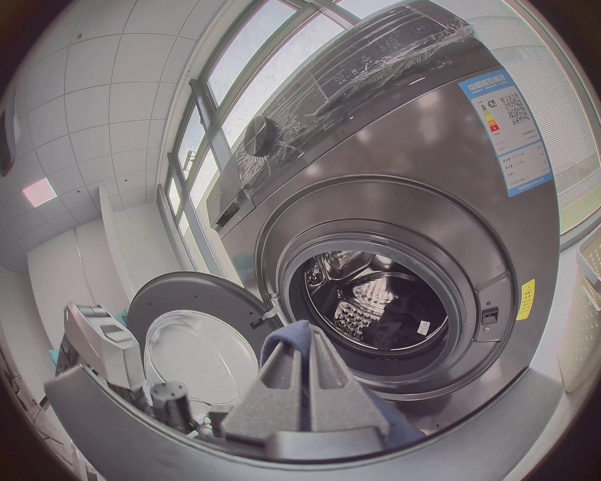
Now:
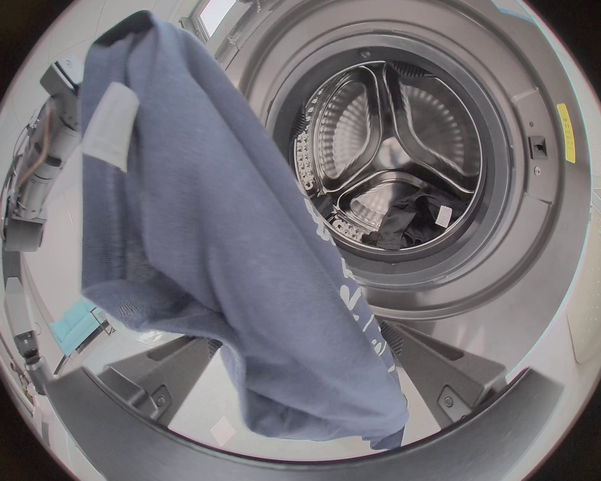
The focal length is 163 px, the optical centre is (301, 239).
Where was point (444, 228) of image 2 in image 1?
[423, 336]
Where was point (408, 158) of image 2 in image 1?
hidden
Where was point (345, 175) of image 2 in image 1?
[347, 268]
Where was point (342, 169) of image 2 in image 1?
[345, 262]
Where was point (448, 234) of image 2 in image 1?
[425, 343]
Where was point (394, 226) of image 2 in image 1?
[386, 332]
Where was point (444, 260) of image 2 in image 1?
[415, 371]
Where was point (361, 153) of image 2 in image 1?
[360, 253]
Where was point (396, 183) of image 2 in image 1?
[391, 277]
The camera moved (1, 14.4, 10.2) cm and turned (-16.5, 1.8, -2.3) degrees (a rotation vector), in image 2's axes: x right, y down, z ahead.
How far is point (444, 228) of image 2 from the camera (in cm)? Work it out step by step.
Same point in image 1: (423, 336)
Lens distortion: too large to triangulate
Depth ≈ 20.8 cm
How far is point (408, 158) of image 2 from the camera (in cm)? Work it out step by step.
Same point in image 1: hidden, so can't triangulate
Depth ≈ 32.7 cm
